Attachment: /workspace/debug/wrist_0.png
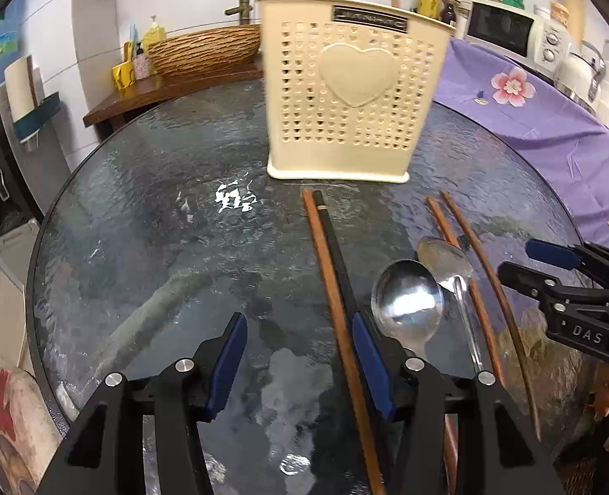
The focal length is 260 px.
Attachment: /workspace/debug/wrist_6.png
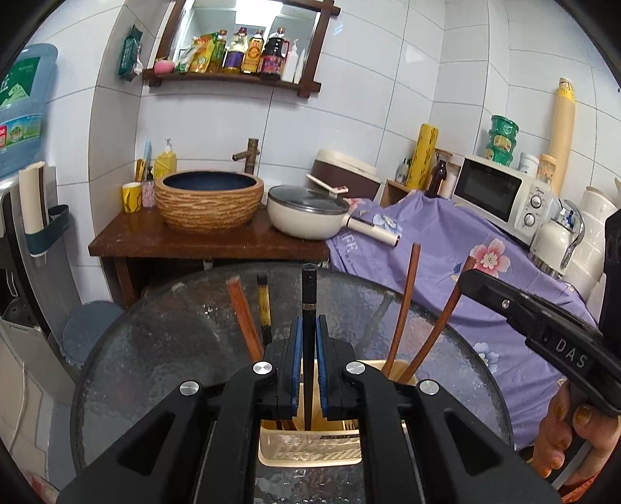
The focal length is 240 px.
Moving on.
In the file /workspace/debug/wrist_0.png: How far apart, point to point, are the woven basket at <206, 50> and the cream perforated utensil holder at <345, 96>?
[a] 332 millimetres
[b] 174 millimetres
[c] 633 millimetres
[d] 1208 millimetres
[c] 633 millimetres
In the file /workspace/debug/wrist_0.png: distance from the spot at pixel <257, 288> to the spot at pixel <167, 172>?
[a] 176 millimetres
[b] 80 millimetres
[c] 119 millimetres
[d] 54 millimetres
[a] 176 millimetres
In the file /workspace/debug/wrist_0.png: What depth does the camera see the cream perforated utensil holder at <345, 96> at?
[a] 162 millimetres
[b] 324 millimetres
[a] 162 millimetres
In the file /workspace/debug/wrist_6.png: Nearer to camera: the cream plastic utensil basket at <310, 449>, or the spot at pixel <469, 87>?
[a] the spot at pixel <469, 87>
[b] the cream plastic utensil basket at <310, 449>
[b] the cream plastic utensil basket at <310, 449>
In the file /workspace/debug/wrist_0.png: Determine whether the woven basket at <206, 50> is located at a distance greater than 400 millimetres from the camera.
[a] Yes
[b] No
[a] Yes
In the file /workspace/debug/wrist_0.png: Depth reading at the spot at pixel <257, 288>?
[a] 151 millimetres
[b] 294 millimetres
[a] 151 millimetres
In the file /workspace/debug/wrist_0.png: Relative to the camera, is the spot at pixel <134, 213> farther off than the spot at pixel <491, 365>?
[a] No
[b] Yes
[b] Yes
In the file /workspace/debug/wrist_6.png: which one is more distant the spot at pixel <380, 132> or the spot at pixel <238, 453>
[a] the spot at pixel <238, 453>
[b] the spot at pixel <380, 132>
[b] the spot at pixel <380, 132>
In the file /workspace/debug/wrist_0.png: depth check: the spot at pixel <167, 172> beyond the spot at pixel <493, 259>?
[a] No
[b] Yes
[b] Yes
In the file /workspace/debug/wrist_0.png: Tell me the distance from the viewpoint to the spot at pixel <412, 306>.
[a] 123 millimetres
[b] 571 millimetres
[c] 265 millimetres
[a] 123 millimetres
